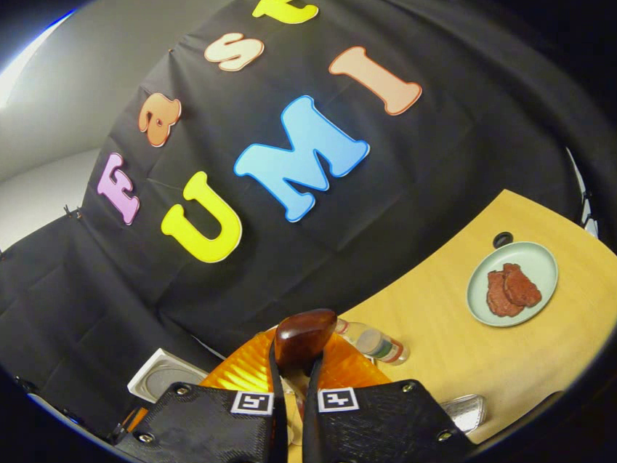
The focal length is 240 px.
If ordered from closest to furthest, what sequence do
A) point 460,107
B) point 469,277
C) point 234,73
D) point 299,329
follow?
1. point 299,329
2. point 469,277
3. point 460,107
4. point 234,73

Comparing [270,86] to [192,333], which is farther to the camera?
[192,333]

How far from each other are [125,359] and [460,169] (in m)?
1.862

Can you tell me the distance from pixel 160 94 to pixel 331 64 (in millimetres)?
672

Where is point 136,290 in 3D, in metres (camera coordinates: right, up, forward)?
(-0.810, -0.326, 0.871)

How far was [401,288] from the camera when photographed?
0.598 m

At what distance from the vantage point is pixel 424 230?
0.655 metres

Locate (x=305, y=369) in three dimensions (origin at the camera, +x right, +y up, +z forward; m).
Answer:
(0.000, -0.078, 0.099)

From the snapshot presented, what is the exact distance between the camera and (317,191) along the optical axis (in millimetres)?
683

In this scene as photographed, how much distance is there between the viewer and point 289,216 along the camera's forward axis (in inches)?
28.37

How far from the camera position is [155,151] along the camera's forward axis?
0.724 metres

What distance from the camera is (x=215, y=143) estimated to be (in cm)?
68.3

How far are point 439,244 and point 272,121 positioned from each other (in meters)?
0.669

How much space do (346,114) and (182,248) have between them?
79.1 cm

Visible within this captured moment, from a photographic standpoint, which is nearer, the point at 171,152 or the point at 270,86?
the point at 270,86

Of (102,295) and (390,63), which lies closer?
(390,63)

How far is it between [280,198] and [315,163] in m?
0.162

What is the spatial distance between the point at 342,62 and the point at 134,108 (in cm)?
87.8

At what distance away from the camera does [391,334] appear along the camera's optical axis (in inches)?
19.35

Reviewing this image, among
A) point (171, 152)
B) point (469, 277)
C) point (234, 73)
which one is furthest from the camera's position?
point (171, 152)

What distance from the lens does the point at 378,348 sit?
36.4 cm

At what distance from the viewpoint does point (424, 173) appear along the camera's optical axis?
1.978ft

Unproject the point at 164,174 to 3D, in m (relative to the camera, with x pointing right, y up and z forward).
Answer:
(-0.540, 0.242, 0.745)
